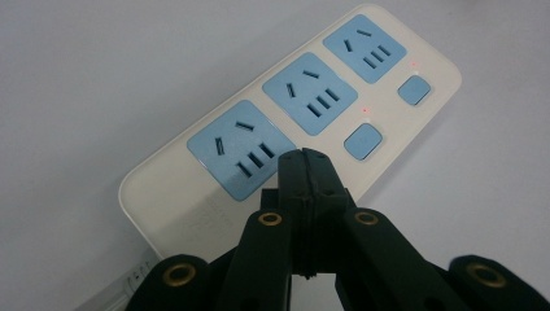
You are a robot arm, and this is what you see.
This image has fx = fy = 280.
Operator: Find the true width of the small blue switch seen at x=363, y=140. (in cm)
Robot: about 1.1 cm
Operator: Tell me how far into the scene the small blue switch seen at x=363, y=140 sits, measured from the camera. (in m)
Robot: about 0.125 m
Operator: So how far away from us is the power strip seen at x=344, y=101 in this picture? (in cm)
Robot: about 13.0 cm
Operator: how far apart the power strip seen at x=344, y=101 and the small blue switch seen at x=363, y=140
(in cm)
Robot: about 2.0 cm
